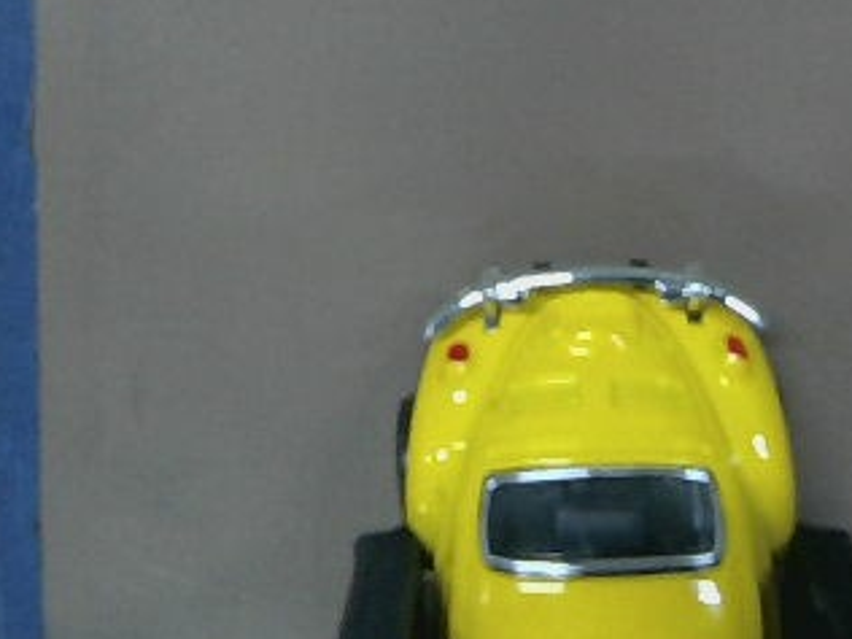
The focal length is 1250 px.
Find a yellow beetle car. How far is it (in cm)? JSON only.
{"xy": [597, 448], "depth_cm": 13.5}
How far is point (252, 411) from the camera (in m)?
0.168
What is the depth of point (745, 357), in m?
0.148
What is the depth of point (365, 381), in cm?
16.6
